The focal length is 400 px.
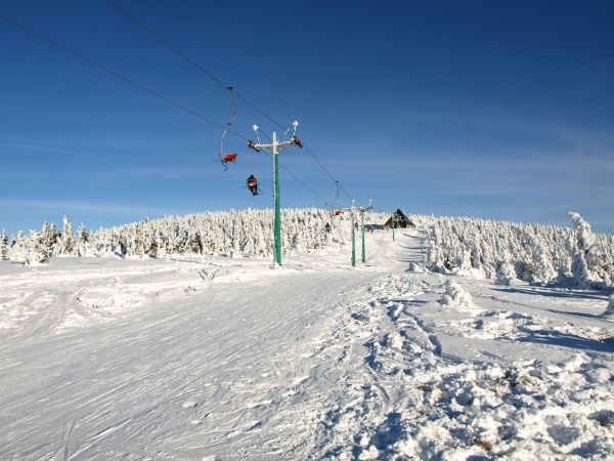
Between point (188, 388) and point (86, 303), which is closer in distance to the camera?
point (188, 388)

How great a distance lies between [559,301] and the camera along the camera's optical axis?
12406mm

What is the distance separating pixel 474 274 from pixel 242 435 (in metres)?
26.7

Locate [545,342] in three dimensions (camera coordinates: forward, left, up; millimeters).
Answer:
(6953, -4158, -1950)

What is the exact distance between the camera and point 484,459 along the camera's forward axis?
3.77 m

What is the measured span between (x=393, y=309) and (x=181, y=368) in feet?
19.8

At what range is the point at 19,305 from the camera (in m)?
12.4

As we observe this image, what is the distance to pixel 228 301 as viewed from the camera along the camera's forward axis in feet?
47.7

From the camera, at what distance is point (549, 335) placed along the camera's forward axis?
24.3ft

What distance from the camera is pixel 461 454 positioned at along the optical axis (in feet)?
12.6

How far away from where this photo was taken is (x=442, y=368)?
6.07 meters

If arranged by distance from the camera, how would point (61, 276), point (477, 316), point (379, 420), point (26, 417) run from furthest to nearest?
point (61, 276) → point (477, 316) → point (26, 417) → point (379, 420)

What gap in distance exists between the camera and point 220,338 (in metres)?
9.46

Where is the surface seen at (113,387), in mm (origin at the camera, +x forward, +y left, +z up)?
(6730, 3266, -2646)

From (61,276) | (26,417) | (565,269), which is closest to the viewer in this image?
(26,417)

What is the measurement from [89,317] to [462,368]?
1105 cm

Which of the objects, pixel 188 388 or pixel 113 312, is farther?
pixel 113 312

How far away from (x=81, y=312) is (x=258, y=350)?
7.51 metres

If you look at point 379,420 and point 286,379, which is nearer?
point 379,420

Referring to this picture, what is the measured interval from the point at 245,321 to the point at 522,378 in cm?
747

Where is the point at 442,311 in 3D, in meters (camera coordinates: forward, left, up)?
(10.00, -3.39, -2.04)

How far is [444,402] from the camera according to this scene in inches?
198

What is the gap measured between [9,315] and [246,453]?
1094 cm
